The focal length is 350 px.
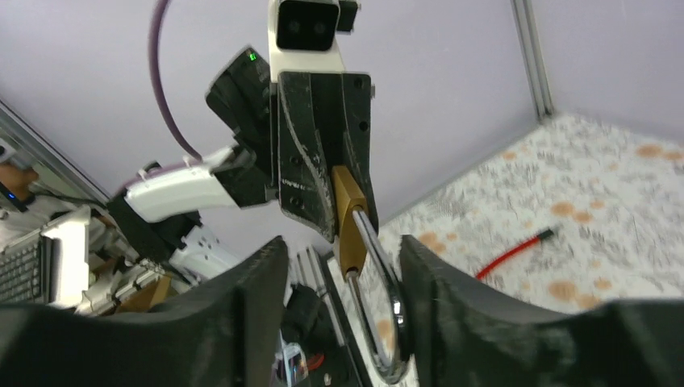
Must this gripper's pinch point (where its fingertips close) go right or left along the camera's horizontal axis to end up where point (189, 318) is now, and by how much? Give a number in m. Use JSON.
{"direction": "left", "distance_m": 0.026}

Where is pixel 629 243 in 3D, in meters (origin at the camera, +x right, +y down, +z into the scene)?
(0.449, 0.072, 0.545)

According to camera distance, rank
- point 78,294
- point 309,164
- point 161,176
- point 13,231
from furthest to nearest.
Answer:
point 13,231
point 78,294
point 161,176
point 309,164

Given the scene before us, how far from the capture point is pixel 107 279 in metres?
1.307

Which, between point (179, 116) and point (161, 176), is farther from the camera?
point (179, 116)

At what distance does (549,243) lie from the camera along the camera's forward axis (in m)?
0.613

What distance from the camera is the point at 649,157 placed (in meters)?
0.648

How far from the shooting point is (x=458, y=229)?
0.740 meters

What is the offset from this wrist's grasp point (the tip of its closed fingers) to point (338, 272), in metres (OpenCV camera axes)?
(-0.015, 0.156, 0.669)

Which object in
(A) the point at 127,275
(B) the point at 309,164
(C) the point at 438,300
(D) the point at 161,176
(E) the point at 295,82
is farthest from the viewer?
(A) the point at 127,275

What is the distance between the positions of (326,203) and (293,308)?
17.27 inches

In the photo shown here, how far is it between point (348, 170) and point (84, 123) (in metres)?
0.698

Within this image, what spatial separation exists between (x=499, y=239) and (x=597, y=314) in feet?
2.285

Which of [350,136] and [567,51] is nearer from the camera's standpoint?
[350,136]

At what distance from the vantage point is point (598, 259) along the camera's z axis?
54.9cm

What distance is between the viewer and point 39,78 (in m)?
0.624

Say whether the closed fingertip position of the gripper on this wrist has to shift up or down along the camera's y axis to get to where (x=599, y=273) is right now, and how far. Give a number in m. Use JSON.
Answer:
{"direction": "down", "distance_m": 0.099}

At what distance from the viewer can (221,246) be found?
575mm

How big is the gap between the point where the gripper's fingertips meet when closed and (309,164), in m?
0.077

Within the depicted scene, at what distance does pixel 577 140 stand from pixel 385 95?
441mm

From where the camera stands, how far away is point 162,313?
2.57 inches

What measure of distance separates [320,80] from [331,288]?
614 millimetres

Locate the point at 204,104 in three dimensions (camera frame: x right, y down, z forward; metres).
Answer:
(-0.292, -0.193, 0.720)

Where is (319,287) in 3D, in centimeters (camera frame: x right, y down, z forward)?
(-6.1, 20.8, 80.9)

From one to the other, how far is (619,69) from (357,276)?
2.536ft

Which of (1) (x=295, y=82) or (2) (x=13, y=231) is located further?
(2) (x=13, y=231)

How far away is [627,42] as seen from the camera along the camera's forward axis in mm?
633
